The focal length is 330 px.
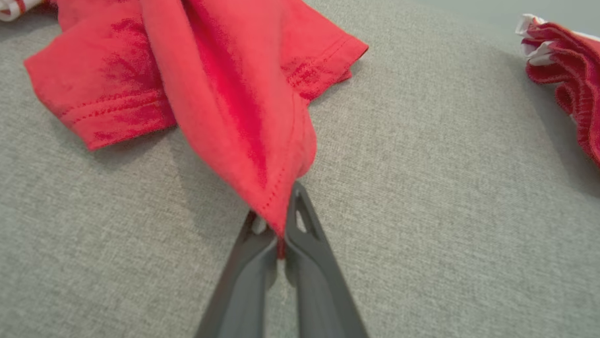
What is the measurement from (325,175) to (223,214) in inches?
2.04

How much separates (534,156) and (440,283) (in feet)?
0.38

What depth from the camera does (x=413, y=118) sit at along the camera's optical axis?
19.7 cm

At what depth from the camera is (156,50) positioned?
4.87 inches

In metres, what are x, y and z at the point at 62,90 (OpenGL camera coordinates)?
(-0.094, 0.031, -0.119)

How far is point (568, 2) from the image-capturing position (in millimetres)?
563

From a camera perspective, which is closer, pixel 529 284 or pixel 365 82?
pixel 529 284

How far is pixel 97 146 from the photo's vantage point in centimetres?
12.3

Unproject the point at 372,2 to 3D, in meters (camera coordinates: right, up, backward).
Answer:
(0.066, 0.153, -0.303)

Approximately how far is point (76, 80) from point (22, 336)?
0.09 meters

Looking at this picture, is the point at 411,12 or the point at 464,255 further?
the point at 411,12

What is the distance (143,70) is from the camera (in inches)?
5.31

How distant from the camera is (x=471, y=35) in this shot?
306 mm

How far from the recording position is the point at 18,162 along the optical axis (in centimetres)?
12.5

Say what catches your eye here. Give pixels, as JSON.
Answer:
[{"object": "hem", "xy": [275, 193]}]

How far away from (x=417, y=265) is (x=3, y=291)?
6.13 inches

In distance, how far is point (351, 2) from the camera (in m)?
0.29

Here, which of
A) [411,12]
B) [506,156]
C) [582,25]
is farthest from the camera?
[582,25]
